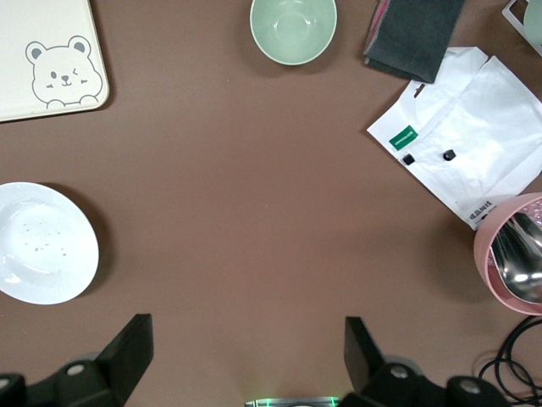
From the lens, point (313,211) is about 23 inches away.
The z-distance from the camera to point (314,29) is 19 inches.
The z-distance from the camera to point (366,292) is 24 inches.
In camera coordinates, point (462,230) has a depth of 23 inches.
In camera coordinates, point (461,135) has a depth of 21 inches.
